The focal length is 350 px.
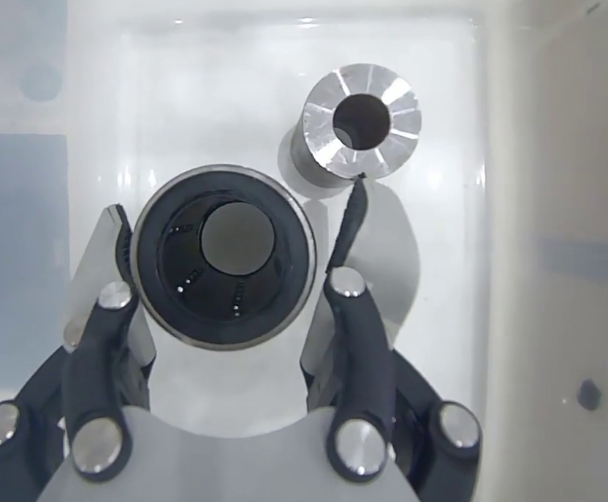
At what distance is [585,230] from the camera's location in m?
0.12

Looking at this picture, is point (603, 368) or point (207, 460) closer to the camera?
point (207, 460)

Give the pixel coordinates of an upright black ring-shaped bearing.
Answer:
(225, 264)

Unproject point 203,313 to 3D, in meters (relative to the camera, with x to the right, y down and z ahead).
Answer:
(-0.029, 0.018, 0.099)

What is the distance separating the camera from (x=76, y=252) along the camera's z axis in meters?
0.14

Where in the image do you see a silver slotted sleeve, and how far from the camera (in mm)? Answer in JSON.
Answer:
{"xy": [362, 121], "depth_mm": 114}

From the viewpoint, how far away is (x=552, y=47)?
12.6 cm

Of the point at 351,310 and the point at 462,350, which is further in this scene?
the point at 462,350

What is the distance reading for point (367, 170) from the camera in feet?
0.36

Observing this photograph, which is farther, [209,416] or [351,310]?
[209,416]

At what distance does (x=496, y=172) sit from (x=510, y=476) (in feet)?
0.43

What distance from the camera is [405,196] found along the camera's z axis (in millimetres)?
165

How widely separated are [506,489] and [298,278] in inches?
6.06

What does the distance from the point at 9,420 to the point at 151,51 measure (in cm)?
15.2

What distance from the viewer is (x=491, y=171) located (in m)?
0.17

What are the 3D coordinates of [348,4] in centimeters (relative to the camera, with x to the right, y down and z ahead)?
(2.1, -11.0, 14.4)

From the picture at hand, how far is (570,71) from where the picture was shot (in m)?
0.12

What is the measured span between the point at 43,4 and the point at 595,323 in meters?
0.21

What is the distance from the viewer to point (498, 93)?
0.16 meters
